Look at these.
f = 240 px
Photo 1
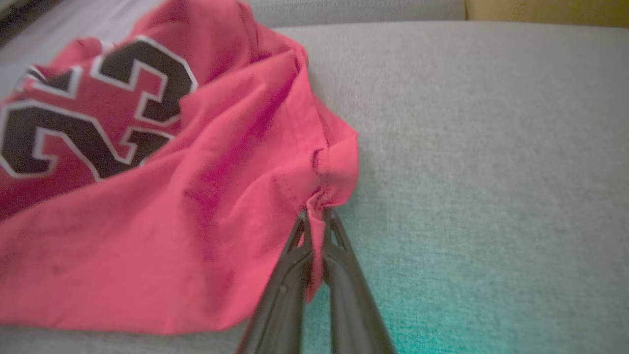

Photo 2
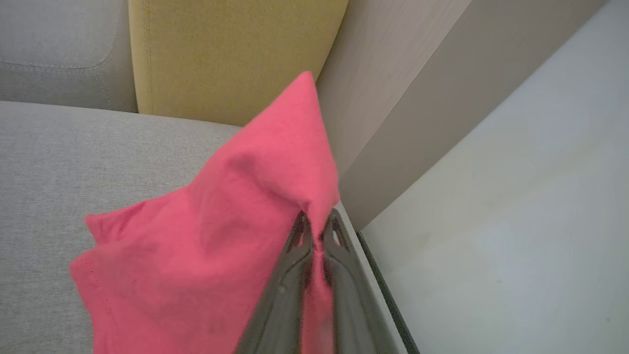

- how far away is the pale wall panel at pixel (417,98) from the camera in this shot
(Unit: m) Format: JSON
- {"value_m": 0.353}
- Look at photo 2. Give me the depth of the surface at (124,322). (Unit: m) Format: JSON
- {"value_m": 0.153}
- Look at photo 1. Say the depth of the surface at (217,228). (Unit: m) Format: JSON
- {"value_m": 0.113}
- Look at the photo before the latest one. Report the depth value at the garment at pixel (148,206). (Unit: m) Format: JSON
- {"value_m": 0.123}
